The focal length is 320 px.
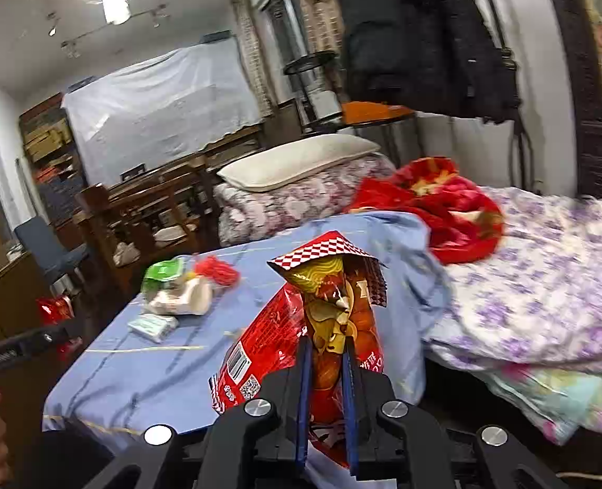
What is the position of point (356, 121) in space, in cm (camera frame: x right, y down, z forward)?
(29.2, -67.4, 166.2)

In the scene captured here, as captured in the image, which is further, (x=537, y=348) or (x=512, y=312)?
(x=512, y=312)

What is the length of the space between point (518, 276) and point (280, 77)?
2.994 meters

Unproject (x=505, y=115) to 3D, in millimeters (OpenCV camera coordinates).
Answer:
(687, -459, 884)

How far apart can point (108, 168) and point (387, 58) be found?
119.13 inches

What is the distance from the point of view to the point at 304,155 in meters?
1.405

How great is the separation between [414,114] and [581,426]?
61.54 inches

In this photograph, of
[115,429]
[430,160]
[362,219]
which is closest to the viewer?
[115,429]

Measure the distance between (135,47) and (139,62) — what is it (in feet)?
0.729

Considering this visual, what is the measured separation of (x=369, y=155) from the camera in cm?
152.6

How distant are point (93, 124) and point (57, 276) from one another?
161.7 centimetres

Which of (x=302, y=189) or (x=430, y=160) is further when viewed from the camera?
(x=302, y=189)

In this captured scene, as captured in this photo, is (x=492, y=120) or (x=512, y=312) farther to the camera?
(x=492, y=120)

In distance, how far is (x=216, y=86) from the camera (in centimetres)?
318.4

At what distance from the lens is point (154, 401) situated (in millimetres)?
315

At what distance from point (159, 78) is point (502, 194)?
11.022 ft

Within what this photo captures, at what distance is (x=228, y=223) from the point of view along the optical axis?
1394mm

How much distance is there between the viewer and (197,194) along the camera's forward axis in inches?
110.45

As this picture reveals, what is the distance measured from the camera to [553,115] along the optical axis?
968 millimetres

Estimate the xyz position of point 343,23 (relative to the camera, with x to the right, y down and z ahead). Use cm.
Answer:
(11.7, -69.2, 83.1)

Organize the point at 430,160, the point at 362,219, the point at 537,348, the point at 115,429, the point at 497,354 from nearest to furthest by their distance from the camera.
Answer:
the point at 115,429 → the point at 537,348 → the point at 497,354 → the point at 362,219 → the point at 430,160

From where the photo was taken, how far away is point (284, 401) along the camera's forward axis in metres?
0.081

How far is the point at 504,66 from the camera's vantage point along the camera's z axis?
832 mm
